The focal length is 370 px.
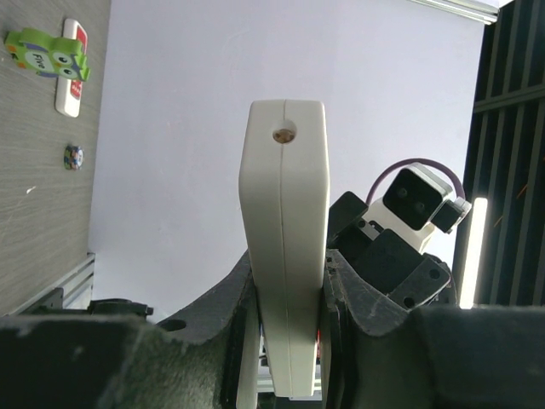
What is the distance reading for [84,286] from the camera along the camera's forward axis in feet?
2.569

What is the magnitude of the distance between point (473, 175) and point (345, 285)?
2.847m

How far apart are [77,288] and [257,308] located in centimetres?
73.7

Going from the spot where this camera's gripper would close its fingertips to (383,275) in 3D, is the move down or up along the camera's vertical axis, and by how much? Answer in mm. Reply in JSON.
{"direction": "down", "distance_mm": 34}

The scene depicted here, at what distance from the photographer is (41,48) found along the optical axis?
1.327 feet

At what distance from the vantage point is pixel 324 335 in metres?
0.108

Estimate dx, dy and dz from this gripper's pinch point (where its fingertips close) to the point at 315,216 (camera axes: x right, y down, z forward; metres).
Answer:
(0.001, -0.016, -0.064)

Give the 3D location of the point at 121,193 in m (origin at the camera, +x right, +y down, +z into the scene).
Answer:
(-0.326, -0.023, 0.825)

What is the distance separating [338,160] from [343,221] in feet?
2.155

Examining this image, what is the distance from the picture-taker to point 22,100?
0.452 metres

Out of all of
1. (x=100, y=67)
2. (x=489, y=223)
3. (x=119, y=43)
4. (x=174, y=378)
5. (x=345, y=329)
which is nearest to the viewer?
(x=174, y=378)

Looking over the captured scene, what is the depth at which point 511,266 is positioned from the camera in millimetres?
2227

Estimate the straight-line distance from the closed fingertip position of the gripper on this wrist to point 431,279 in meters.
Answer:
0.149

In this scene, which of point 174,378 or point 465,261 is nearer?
point 174,378

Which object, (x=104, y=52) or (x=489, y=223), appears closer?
(x=104, y=52)

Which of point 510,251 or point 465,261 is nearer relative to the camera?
point 510,251

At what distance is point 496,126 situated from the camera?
2.336 metres

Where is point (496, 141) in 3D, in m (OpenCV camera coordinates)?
(1.466, -0.411, 2.286)

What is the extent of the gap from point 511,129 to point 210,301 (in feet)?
8.977

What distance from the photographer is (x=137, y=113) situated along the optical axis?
814 millimetres

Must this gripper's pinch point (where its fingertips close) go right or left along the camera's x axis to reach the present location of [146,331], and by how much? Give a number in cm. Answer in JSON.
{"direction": "left", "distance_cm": 2.2}

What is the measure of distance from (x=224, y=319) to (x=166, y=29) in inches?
34.11

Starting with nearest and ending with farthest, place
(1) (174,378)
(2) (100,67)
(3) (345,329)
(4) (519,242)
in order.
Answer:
(1) (174,378) → (3) (345,329) → (2) (100,67) → (4) (519,242)

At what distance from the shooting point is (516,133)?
2.097m

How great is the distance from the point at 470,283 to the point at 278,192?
9.222 ft

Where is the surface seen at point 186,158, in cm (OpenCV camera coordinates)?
(-19.0, -10.4, 84.3)

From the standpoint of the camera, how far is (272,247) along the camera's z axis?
3.69 inches
